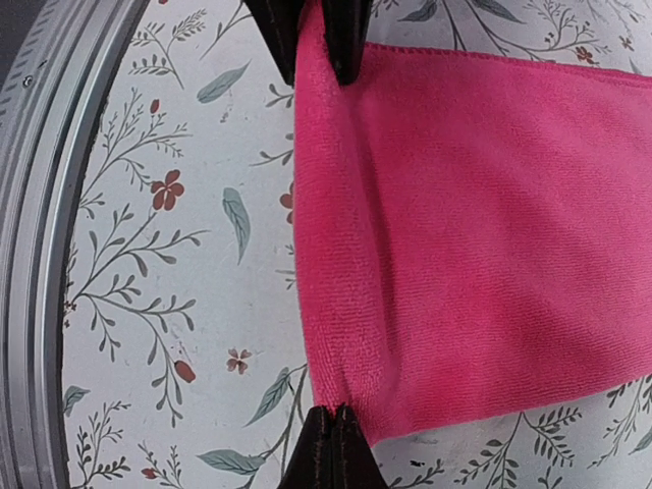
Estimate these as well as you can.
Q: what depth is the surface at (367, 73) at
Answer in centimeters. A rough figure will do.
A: About 13 cm.
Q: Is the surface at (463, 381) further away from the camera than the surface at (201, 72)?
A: No.
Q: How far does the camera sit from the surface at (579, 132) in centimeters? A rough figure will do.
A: About 12 cm.
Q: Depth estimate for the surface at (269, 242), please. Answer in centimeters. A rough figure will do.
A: About 14 cm.
